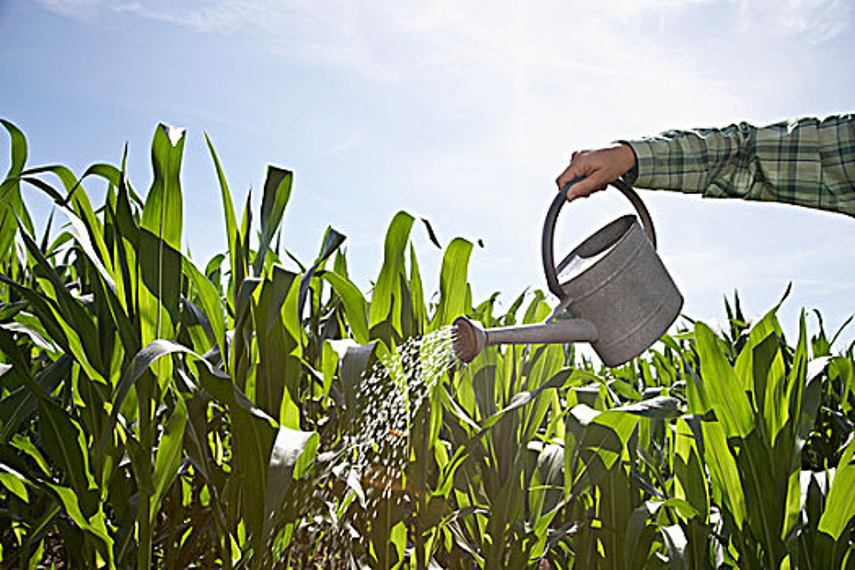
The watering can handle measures 0.25 meters across.
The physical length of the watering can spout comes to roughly 0.32 meters.
